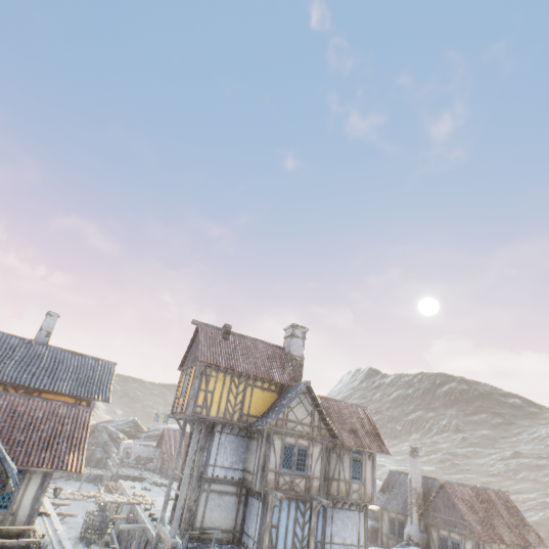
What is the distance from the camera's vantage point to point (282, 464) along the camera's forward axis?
17457 mm

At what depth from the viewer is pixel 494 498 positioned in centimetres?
2558

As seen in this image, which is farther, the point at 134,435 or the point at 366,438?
the point at 134,435

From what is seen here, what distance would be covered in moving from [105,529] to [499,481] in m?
74.1

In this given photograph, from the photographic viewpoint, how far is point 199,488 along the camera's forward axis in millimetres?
17094

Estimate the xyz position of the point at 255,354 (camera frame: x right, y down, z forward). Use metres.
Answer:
(-1.42, 5.69, 22.11)

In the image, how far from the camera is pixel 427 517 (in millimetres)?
24297

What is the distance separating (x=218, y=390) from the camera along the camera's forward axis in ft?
62.2

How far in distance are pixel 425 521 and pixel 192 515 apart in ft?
60.9

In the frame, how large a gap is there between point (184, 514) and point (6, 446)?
10.0m

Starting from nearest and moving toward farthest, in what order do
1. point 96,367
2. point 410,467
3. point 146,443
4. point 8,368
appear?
point 8,368 < point 96,367 < point 410,467 < point 146,443

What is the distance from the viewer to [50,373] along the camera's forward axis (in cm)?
2079

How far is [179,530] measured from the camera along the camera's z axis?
1738 cm

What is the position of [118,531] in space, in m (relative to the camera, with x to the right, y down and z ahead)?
(-13.45, 22.19, 25.88)

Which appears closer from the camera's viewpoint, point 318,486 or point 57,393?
point 318,486

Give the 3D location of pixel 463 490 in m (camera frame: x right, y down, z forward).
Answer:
(14.07, 16.42, 24.54)

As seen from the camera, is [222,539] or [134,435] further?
[134,435]

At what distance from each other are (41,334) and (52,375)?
3504 millimetres

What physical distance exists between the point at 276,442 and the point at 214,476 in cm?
406

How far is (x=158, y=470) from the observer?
42324mm

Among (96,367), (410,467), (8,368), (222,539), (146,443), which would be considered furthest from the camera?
(146,443)

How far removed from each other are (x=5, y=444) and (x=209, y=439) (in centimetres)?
1000

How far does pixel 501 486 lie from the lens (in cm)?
6319
